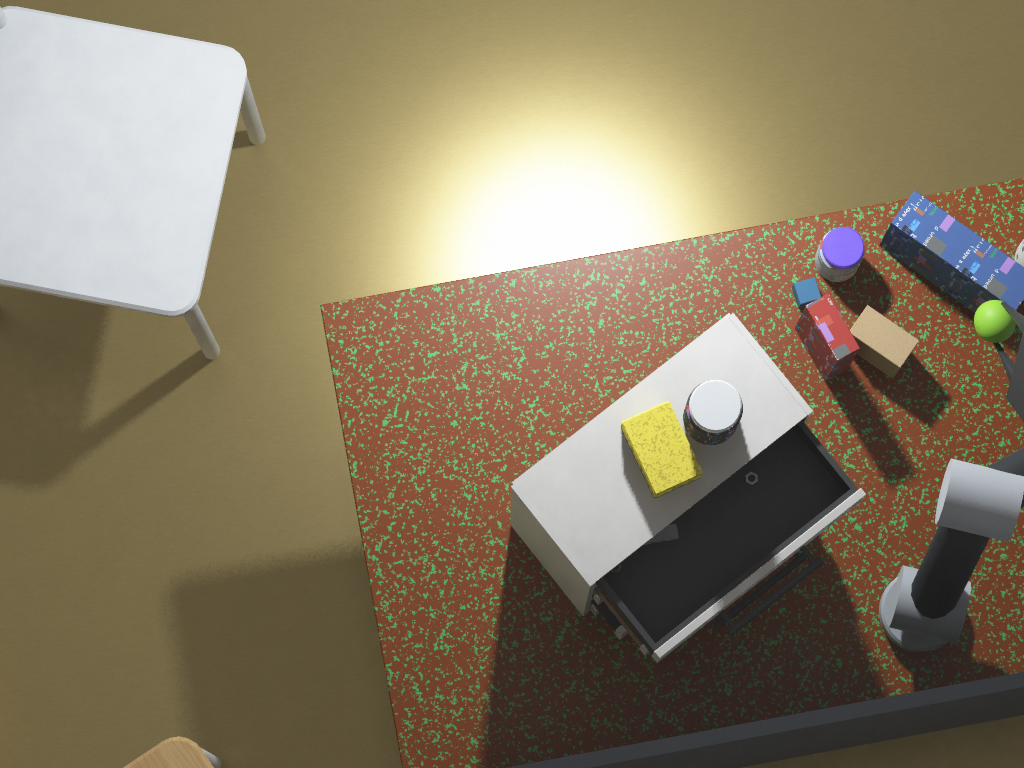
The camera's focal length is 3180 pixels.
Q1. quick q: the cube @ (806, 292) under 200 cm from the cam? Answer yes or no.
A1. no

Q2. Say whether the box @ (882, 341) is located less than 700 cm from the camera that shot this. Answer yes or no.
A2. yes

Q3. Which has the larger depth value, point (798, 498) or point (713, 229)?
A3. point (713, 229)

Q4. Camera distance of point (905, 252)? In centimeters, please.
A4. 470

